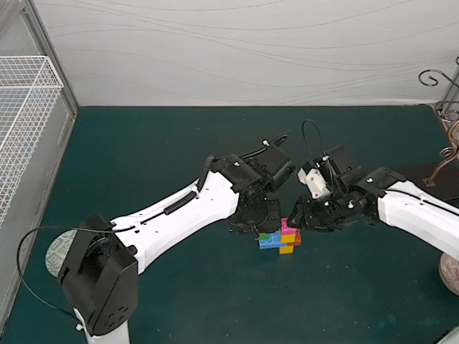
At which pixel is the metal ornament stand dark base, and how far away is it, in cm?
(446, 176), 101.9 cm
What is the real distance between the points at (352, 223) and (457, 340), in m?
0.238
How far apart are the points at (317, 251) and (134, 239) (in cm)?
57.1
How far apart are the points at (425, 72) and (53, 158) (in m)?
1.029
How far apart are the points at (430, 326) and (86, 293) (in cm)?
71.1
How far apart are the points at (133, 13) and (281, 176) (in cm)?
63.1
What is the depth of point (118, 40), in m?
1.071
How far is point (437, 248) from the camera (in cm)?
55.1
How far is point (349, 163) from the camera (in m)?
0.696
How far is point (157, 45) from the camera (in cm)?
108.2
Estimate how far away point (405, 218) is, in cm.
56.9
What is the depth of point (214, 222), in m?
0.575
